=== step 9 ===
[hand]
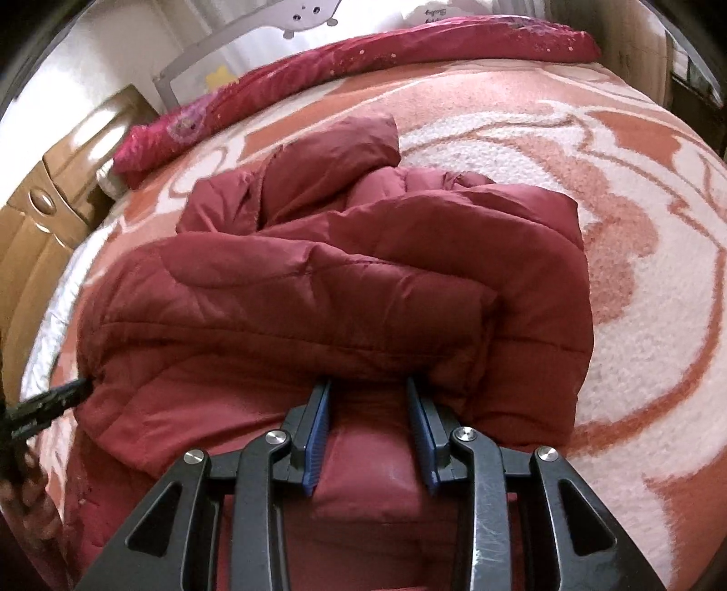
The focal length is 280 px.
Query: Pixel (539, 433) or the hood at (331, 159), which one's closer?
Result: Pixel (539, 433) is closer to the camera.
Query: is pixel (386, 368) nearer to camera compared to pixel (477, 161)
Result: yes
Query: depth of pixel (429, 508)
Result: Estimated at 69 mm.
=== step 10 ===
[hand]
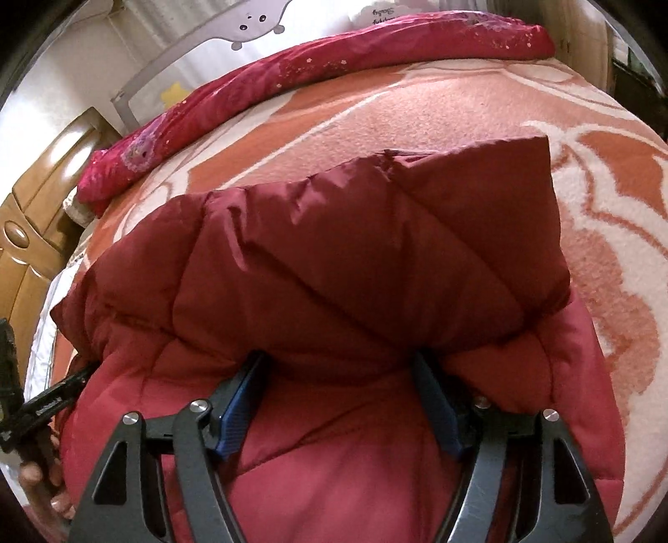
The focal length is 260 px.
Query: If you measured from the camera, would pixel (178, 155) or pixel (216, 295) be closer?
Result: It looks like pixel (216, 295) is nearer.
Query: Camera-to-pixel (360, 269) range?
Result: Somewhere near 93 mm.
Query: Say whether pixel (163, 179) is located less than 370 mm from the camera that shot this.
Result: no
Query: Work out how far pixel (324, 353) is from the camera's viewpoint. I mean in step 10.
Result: 104 mm, roughly.
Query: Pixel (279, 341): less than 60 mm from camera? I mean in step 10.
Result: no
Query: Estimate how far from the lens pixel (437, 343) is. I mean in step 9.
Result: It's 97 mm away.
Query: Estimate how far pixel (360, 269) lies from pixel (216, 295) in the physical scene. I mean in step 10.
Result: Around 63 mm.
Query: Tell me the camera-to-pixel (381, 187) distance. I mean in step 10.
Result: Depth: 86 mm.
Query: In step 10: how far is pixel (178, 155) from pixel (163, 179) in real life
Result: Roughly 126 mm.
